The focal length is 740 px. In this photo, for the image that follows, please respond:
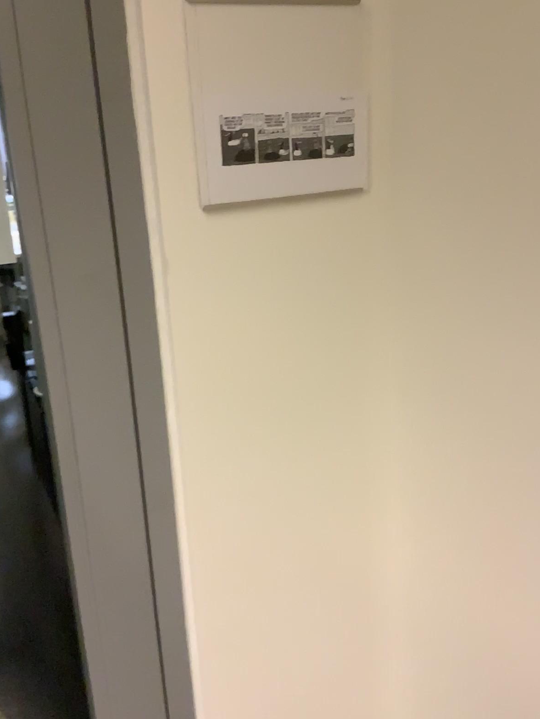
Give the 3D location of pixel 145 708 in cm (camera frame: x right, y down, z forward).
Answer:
(-16, 46, 99)

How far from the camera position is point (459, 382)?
0.87 metres

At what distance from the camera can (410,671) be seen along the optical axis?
1.09 meters

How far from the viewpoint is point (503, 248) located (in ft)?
2.49

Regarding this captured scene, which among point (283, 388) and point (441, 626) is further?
point (441, 626)

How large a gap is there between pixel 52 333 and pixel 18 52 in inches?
11.4

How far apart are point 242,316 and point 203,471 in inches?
7.8

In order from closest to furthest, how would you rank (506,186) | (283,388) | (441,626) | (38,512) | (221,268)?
1. (506,186)
2. (221,268)
3. (283,388)
4. (441,626)
5. (38,512)

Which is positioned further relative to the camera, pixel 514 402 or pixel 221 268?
pixel 221 268

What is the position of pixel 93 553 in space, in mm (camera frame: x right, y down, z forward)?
(-212, 234, 895)

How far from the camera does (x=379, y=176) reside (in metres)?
0.90

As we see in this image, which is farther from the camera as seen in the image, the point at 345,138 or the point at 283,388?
the point at 283,388

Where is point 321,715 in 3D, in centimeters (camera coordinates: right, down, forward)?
(8, 53, 112)

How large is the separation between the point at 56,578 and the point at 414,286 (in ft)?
7.12

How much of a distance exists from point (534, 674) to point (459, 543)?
162 mm

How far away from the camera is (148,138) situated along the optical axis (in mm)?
780

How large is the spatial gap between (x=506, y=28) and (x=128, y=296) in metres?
0.48

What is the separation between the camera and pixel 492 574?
34.5 inches

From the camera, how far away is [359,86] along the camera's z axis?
2.83ft

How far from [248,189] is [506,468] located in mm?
422

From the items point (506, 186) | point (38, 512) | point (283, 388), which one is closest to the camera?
point (506, 186)

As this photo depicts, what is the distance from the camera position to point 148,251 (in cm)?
82

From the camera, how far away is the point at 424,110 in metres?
0.83
